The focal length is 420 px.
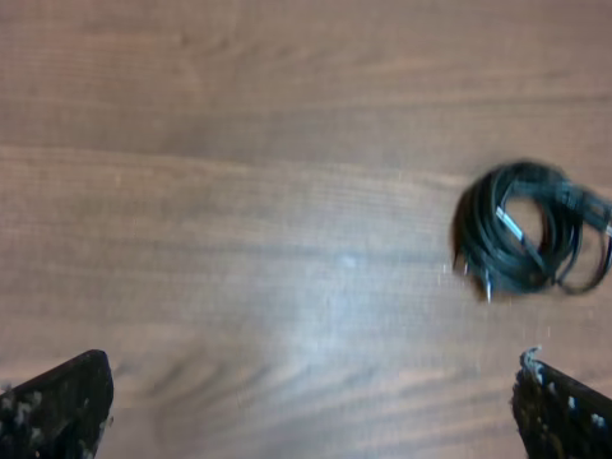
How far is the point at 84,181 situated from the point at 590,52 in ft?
1.633

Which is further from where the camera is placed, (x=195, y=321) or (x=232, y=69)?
(x=232, y=69)

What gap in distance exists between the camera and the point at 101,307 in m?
0.307

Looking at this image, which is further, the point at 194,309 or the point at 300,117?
the point at 300,117

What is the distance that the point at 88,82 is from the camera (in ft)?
1.177

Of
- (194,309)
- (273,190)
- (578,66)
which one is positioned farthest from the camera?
(578,66)

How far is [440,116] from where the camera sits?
37.7 cm

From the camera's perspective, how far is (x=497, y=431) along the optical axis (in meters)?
0.303

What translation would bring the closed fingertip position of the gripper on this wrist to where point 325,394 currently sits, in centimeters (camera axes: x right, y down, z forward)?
(1.3, 8.7, 20.7)

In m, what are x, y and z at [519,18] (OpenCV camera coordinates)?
(0.221, -0.219, 0.419)

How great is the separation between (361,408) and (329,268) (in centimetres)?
10.6

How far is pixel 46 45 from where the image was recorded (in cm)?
36.6

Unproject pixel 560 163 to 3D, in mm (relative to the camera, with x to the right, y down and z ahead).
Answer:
(235, -61, 373)

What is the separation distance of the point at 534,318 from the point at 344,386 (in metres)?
0.166

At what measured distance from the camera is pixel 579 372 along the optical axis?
1.051ft

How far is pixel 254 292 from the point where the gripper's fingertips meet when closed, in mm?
228

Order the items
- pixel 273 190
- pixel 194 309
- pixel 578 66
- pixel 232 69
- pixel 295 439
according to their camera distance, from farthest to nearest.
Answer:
pixel 578 66
pixel 232 69
pixel 273 190
pixel 194 309
pixel 295 439

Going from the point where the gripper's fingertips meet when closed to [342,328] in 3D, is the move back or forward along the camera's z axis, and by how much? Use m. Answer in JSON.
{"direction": "forward", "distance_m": 0.221}

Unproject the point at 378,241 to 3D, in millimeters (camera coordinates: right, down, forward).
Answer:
(59, 10, 338)

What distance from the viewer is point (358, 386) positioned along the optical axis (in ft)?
1.001

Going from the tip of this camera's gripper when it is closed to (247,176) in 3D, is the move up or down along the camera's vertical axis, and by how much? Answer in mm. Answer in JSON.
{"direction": "up", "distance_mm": 78}

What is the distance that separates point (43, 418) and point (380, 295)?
274mm

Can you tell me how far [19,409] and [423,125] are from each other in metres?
0.363

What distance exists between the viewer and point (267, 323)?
0.313 meters

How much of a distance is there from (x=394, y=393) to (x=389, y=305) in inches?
2.56

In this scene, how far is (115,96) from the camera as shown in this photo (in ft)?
1.171

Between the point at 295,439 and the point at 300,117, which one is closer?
the point at 295,439
